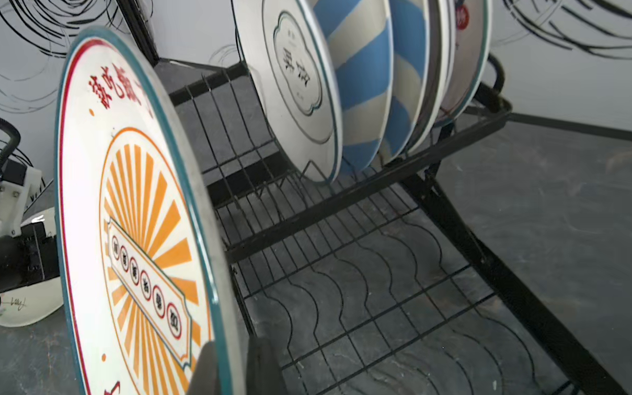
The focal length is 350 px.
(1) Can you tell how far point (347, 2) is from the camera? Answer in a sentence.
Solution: The depth of point (347, 2) is 242 millimetres.
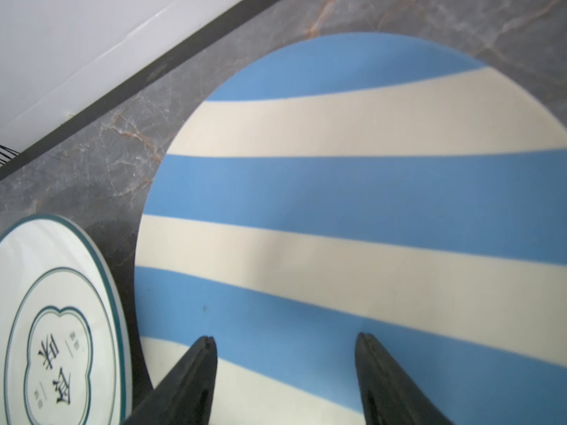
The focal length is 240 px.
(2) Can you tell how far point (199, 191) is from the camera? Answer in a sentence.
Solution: The depth of point (199, 191) is 139 millimetres.
